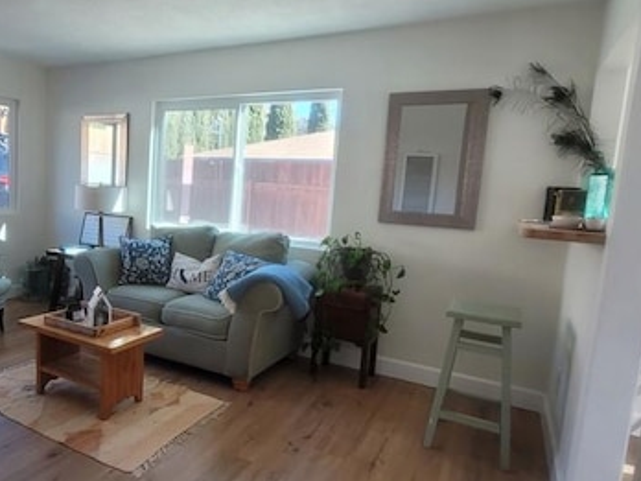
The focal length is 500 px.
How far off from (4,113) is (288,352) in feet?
11.0

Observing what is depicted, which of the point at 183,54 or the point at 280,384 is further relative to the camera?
the point at 183,54

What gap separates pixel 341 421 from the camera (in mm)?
2718

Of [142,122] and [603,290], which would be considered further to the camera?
[142,122]

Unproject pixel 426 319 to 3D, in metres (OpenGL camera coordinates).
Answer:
(0.64, -0.51, -3.41)

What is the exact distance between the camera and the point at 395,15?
3.09m

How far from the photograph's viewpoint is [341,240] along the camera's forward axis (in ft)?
11.5

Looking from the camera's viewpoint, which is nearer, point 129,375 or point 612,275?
point 612,275

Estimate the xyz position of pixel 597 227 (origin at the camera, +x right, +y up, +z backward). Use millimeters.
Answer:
(961, 45, -2045)

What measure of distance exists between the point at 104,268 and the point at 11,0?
5.85 ft

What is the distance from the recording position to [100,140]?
14.1ft

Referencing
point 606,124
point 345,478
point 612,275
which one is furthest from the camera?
point 606,124

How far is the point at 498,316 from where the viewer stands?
8.26 ft

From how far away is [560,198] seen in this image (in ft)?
7.62

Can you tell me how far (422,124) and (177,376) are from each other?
2.18 meters

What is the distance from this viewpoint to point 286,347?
332 centimetres

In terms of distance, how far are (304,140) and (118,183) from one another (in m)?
1.77

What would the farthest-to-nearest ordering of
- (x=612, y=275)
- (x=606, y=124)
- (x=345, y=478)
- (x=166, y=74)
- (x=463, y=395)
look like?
(x=166, y=74)
(x=463, y=395)
(x=606, y=124)
(x=345, y=478)
(x=612, y=275)

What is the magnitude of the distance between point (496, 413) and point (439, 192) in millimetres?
1311

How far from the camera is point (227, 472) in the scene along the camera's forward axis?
6.80 ft

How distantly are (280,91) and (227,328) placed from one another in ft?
5.74

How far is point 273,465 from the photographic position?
2.19 meters

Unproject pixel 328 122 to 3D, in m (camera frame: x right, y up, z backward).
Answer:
(0.03, 0.82, -3.57)
